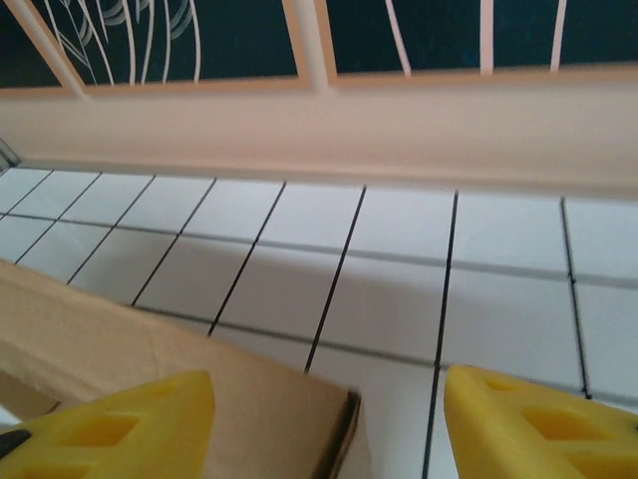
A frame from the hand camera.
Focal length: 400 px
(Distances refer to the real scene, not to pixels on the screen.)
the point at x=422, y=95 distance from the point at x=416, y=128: 3.8 cm
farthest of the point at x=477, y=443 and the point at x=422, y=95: The point at x=422, y=95
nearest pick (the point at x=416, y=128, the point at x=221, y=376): The point at x=221, y=376
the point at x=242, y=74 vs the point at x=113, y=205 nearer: The point at x=242, y=74
